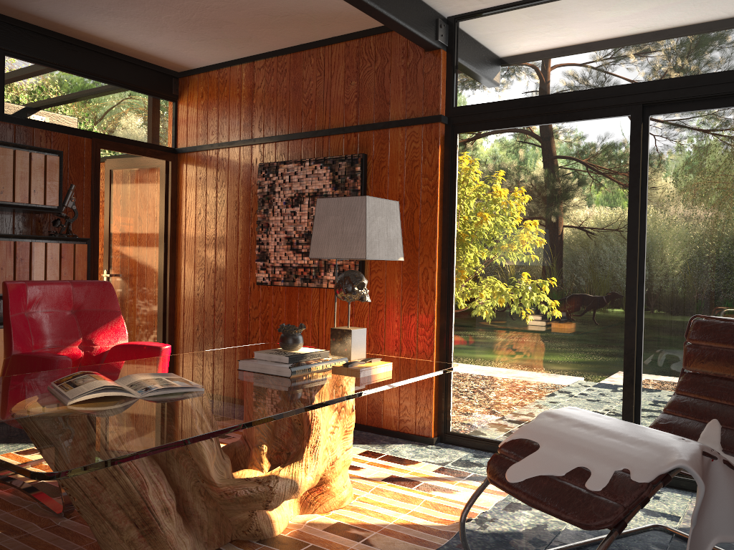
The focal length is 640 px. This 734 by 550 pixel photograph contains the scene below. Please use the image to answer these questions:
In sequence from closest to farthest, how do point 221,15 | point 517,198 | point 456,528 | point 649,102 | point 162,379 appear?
point 162,379 < point 456,528 < point 649,102 < point 517,198 < point 221,15

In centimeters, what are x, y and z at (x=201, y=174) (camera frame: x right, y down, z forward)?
(-129, -79, 496)

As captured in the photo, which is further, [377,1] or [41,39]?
[41,39]

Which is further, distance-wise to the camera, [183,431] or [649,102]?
[649,102]

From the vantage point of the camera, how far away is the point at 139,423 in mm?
1677

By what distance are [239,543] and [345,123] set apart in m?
2.70

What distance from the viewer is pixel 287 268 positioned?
4.38 m

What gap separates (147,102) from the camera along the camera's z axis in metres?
4.90

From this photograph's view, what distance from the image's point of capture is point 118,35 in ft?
14.0

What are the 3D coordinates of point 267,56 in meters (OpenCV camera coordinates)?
(-0.72, -1.57, 4.55)

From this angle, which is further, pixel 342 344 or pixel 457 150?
pixel 457 150

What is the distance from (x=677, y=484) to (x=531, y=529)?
1002 millimetres

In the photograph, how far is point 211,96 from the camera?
16.0 ft

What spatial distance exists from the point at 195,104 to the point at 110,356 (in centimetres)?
249

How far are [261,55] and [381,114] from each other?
1161 mm

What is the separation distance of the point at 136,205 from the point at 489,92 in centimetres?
307

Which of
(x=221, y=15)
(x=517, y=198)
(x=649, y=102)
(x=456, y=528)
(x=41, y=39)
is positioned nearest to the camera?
(x=456, y=528)

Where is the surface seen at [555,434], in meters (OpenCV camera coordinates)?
(0.65, 0.55, 2.18)

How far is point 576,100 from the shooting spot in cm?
340

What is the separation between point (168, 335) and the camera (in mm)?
5083

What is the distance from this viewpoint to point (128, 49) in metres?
4.56

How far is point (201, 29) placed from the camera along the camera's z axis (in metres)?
4.12

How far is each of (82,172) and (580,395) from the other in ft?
11.7
